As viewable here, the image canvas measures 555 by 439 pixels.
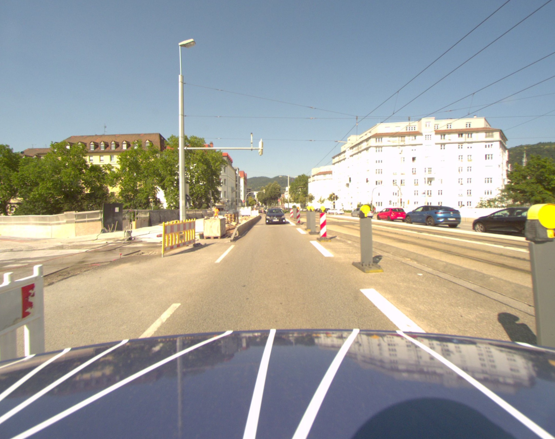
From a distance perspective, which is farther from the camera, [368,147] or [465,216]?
[368,147]

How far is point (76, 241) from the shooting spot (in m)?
13.9

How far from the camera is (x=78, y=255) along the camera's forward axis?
971 cm

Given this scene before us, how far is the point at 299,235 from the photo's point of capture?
13.3 m

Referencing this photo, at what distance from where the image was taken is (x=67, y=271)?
7340 millimetres

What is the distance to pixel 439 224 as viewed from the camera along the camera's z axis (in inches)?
672

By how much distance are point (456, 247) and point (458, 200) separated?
212 ft

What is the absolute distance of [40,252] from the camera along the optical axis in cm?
1100

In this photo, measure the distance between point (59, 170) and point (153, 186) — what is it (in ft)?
66.6

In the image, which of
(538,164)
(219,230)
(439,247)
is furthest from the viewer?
(538,164)

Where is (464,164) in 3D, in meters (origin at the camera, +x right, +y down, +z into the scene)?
(45.47, -13.37, 59.96)

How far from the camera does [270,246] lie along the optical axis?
33.1 feet

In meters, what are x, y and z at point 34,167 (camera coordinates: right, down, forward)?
(-45.96, -9.76, 45.12)

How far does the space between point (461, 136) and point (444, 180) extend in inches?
445

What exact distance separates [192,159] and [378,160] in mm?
45980

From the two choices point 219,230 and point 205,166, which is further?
point 205,166

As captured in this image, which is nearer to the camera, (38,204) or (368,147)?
(38,204)

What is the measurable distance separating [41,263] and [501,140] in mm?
82136

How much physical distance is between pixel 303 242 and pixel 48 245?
13.2 metres

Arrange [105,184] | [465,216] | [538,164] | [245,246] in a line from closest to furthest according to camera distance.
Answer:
1. [245,246]
2. [465,216]
3. [538,164]
4. [105,184]

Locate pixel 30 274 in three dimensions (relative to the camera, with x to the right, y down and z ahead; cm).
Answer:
(-728, 160, 719)

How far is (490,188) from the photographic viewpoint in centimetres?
5968

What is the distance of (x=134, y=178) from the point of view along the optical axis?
46252mm
